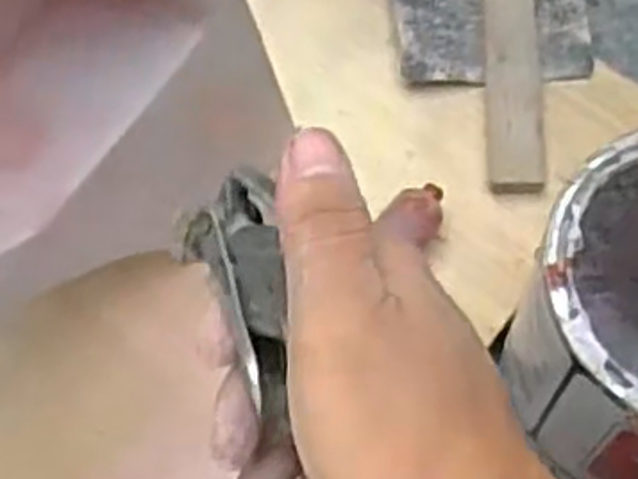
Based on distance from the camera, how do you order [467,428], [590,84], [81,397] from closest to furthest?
[467,428] → [81,397] → [590,84]

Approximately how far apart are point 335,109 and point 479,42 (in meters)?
0.12

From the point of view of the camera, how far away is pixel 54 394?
0.70m

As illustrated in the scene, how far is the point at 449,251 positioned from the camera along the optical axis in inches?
28.85

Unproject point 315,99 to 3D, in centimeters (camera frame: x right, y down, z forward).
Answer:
(-0.2, -10.2, 79.5)

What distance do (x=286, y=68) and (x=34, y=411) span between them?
294mm

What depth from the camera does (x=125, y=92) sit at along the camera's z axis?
1.879 ft

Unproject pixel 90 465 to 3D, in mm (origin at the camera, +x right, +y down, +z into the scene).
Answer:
(-134, 134, 681)

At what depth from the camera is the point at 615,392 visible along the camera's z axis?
507 millimetres

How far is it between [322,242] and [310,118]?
50.0cm

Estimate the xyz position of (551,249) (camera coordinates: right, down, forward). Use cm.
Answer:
(11.6, 0.5, 53.9)

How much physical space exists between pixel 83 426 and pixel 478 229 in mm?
279

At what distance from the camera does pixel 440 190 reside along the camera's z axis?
0.74 metres

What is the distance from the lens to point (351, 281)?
287 mm

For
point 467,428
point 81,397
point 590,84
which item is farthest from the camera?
point 590,84

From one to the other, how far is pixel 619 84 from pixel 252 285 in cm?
52.5

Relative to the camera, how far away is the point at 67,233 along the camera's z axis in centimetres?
55.9

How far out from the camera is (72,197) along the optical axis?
21.88 inches

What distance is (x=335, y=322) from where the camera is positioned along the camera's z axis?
0.28 meters

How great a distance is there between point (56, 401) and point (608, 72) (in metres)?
0.44

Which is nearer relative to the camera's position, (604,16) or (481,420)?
(481,420)

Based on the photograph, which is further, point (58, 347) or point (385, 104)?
point (385, 104)
